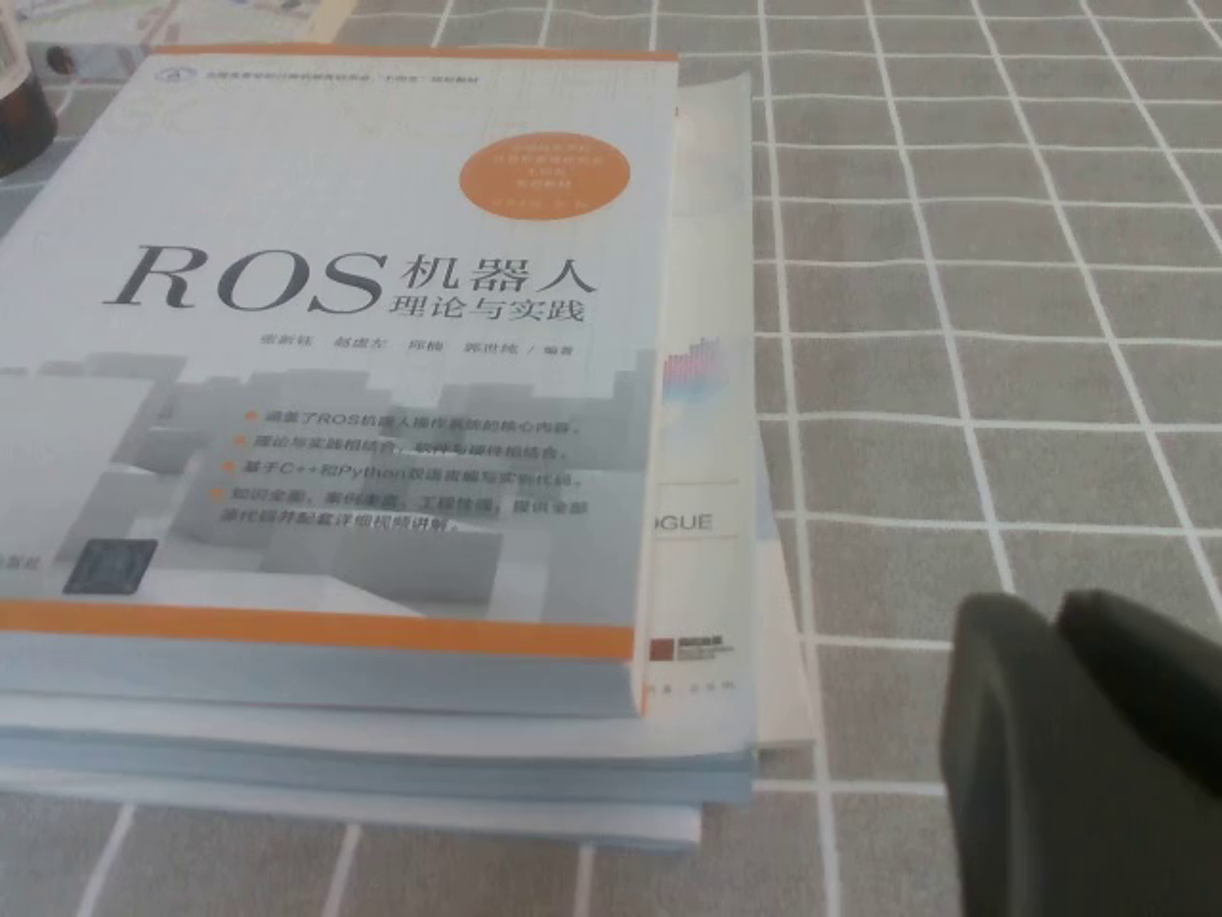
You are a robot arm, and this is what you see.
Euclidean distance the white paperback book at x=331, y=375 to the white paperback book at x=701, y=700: 12.2 centimetres
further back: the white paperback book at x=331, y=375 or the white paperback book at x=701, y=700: The white paperback book at x=331, y=375
